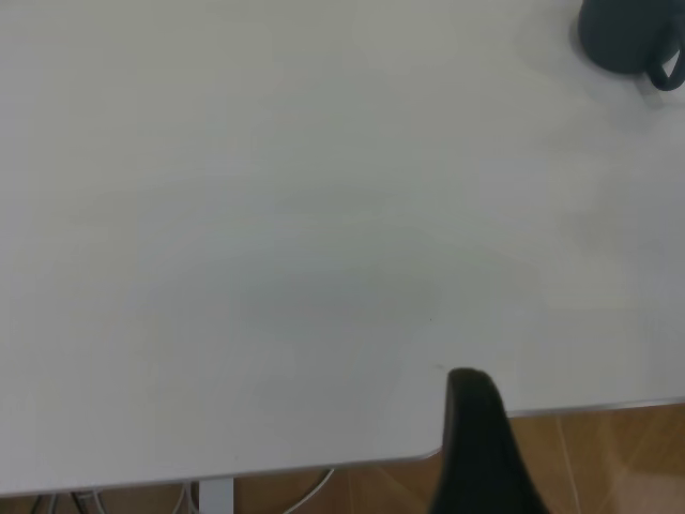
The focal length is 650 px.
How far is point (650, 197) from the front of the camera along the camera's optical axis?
1.647 ft

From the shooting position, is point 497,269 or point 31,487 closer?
point 31,487

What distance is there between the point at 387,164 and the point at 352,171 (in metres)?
0.029

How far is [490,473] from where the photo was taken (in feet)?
0.292

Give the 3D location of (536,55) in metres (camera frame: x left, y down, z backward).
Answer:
(-0.159, -0.179, -0.563)

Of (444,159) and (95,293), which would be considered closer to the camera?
(95,293)

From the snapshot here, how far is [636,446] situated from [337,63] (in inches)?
42.62

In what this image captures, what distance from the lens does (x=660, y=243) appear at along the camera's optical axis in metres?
0.485

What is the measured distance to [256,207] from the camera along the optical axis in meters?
0.497

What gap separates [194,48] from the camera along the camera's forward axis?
56.6 centimetres

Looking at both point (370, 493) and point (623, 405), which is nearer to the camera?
point (623, 405)

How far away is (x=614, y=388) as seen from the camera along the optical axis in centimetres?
43.8

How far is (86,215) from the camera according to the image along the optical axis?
0.493m

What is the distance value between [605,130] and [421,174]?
154mm

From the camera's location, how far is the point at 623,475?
4.211ft

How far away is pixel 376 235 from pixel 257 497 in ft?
2.855

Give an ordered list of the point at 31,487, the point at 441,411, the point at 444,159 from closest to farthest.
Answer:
the point at 441,411 → the point at 31,487 → the point at 444,159

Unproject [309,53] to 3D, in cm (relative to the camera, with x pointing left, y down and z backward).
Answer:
(3.4, -18.2, -56.4)

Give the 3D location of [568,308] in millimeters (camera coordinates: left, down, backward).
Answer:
(-154, 31, -462)

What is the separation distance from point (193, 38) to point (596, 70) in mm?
344

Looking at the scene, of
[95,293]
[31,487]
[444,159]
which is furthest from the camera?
[444,159]

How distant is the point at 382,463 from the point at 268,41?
0.365 meters

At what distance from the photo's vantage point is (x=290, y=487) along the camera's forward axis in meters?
1.216
